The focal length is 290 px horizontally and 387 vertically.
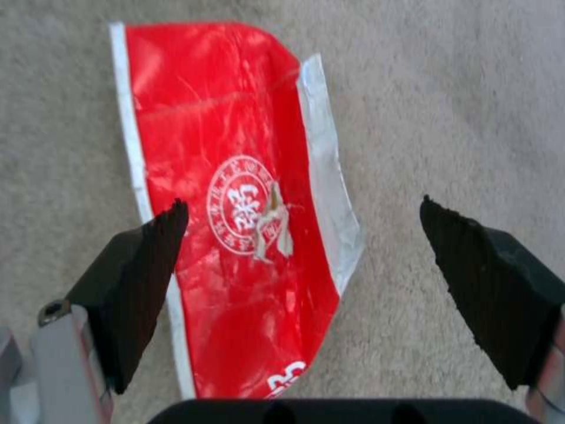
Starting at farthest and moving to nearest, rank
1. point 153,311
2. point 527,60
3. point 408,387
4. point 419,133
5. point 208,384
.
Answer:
point 527,60 > point 419,133 > point 408,387 > point 208,384 > point 153,311

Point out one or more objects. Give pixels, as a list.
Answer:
- white logo (229, 194)

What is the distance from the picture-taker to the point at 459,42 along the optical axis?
0.313 metres

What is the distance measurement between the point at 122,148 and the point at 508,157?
36.7 centimetres

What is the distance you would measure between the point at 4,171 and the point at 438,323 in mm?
263

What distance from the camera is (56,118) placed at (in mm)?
133

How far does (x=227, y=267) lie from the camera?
13.6 centimetres

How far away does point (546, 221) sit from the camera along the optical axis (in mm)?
321

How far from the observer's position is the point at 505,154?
30.8 centimetres

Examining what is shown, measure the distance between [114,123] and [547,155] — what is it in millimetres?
463

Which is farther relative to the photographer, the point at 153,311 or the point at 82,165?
the point at 82,165

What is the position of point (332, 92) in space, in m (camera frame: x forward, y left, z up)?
(0.213, -0.036, 0.065)

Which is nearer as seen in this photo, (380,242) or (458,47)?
(380,242)

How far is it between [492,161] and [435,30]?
0.117 m

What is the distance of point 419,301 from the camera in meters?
0.209

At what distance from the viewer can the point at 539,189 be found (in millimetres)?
328

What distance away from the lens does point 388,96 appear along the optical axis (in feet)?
0.787

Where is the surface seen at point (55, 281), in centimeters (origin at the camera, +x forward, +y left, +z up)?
(12.1, 9.8, -2.3)
